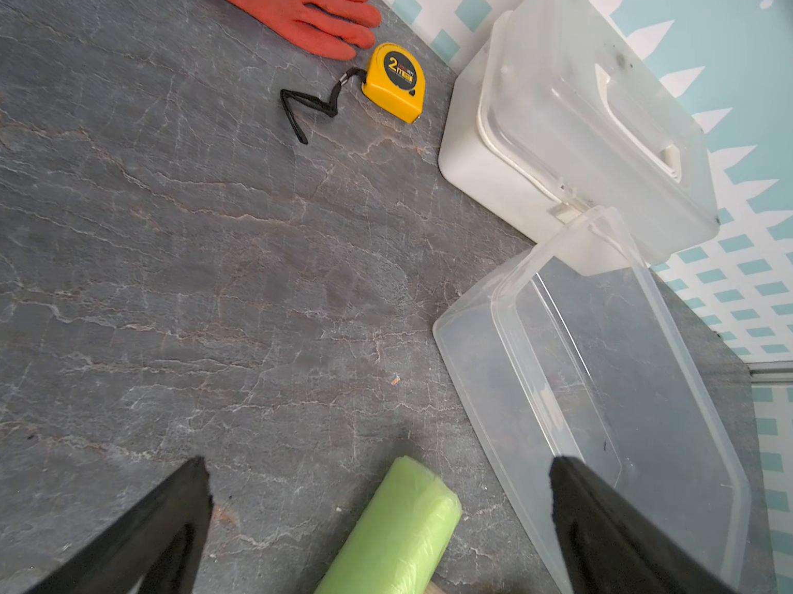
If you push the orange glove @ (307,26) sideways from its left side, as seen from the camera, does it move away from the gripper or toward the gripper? toward the gripper
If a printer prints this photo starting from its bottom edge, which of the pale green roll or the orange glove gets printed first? the pale green roll
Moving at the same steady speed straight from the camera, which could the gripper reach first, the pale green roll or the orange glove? the pale green roll
